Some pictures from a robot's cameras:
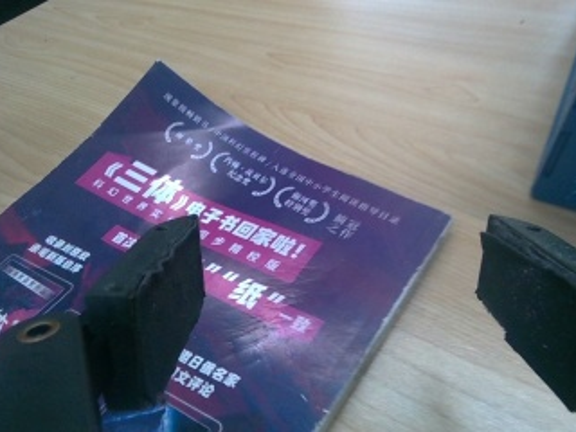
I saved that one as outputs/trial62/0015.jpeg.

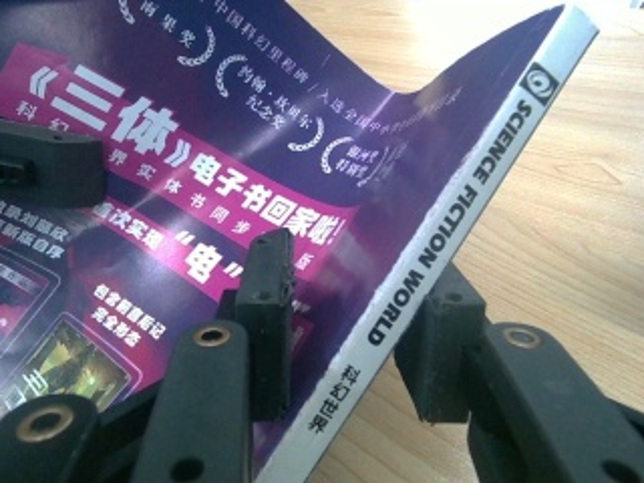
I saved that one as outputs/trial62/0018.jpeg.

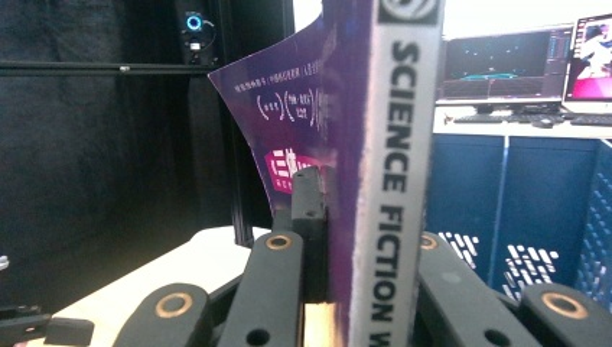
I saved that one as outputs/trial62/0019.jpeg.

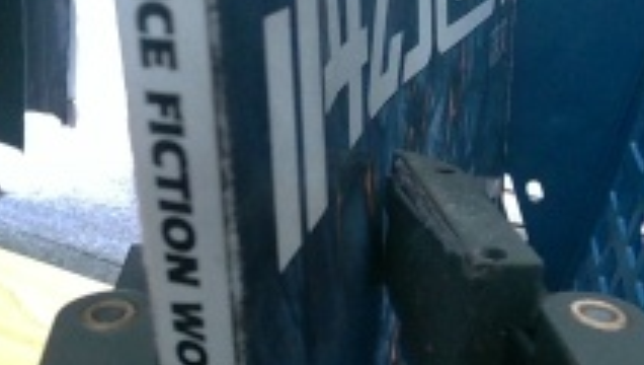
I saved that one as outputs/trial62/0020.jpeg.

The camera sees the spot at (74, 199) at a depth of 1.535 meters.
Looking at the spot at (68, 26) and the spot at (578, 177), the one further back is the spot at (68, 26).
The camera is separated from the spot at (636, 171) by 0.207 meters.
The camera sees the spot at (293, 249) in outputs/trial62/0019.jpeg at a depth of 0.071 meters.
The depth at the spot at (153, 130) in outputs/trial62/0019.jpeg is 1.378 meters.
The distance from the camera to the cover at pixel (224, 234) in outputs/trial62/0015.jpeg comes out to 0.182 meters.
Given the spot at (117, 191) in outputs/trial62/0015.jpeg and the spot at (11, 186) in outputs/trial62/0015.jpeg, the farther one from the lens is the spot at (11, 186) in outputs/trial62/0015.jpeg.
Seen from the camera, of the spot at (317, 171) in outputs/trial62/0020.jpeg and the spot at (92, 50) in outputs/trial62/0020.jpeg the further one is the spot at (92, 50) in outputs/trial62/0020.jpeg.
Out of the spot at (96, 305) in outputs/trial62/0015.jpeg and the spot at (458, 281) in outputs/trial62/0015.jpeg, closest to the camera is the spot at (96, 305) in outputs/trial62/0015.jpeg.
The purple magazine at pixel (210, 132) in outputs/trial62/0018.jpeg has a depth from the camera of 0.140 meters.
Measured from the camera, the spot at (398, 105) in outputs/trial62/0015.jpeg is 0.234 meters away.
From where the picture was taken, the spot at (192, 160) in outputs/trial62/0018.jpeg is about 0.138 meters away.
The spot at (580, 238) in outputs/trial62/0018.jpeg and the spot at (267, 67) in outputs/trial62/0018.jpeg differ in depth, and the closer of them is the spot at (267, 67) in outputs/trial62/0018.jpeg.
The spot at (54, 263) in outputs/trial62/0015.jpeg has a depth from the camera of 0.186 meters.
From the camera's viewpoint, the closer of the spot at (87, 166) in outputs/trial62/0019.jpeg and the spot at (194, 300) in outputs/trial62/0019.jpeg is the spot at (194, 300) in outputs/trial62/0019.jpeg.
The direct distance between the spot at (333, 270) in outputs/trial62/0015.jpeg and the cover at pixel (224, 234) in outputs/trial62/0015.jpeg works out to 0.054 meters.
